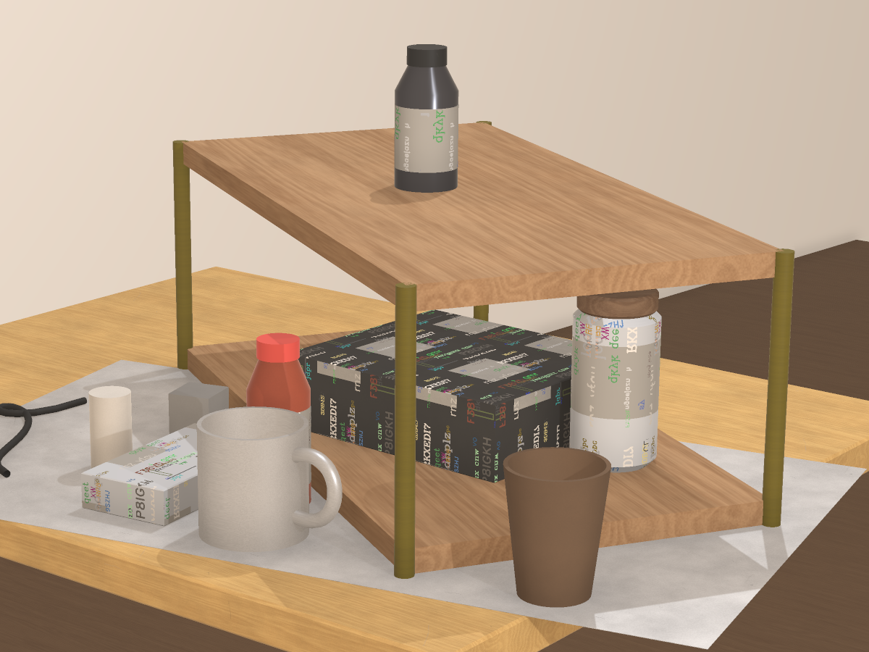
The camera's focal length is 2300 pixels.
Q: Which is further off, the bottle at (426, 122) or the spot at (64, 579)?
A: the spot at (64, 579)
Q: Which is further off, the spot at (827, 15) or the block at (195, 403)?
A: the spot at (827, 15)
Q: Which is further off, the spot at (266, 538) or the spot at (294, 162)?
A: the spot at (294, 162)
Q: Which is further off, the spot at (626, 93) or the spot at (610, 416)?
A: the spot at (626, 93)
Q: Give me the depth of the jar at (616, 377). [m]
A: 1.61 m
